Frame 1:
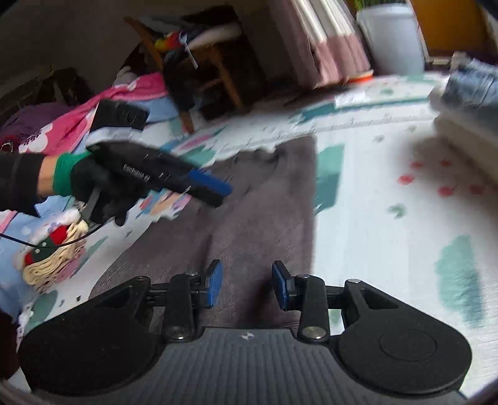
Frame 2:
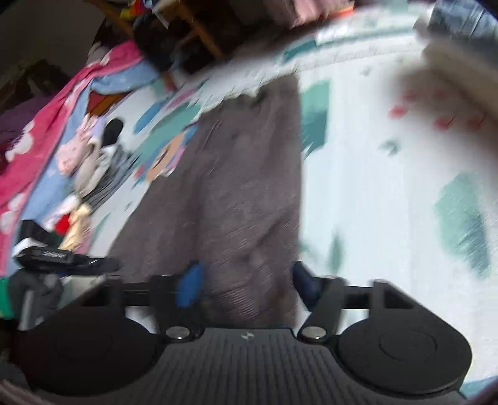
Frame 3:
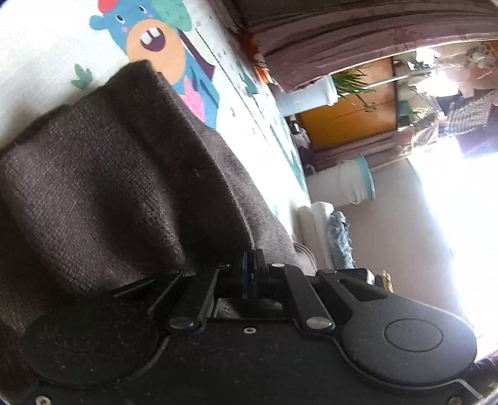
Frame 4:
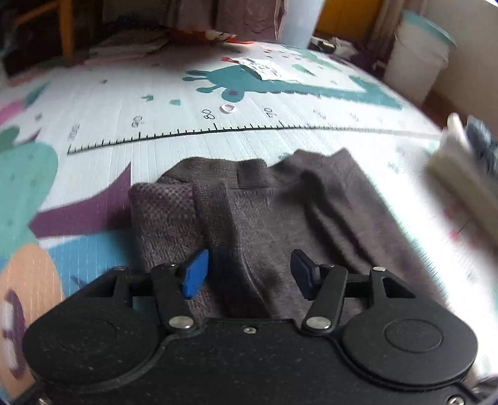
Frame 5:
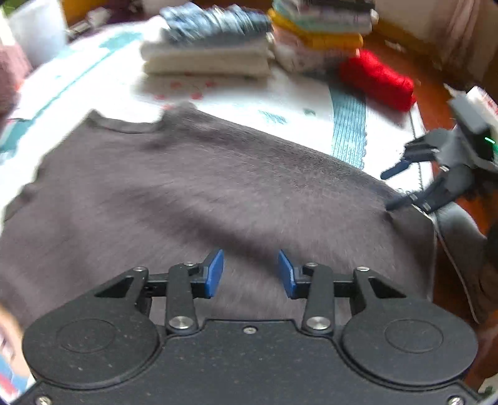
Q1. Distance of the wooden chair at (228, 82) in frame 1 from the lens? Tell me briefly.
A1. Roughly 102.8 cm from the viewpoint.

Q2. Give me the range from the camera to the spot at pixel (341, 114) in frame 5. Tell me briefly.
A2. Looks like 39.2 cm.

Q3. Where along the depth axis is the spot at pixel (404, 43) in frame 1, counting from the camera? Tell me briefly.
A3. 69.3 cm from the camera.

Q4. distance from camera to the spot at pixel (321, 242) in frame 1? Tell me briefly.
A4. Maybe 24.4 cm.

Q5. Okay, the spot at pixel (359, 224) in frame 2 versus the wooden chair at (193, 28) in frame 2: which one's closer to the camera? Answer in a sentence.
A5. That's the spot at pixel (359, 224) in frame 2.

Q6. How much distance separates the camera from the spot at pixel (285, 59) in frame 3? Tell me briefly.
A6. Maybe 74.3 cm.

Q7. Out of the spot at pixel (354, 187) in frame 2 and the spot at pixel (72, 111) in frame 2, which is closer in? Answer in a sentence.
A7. Pretty sure it's the spot at pixel (354, 187) in frame 2.

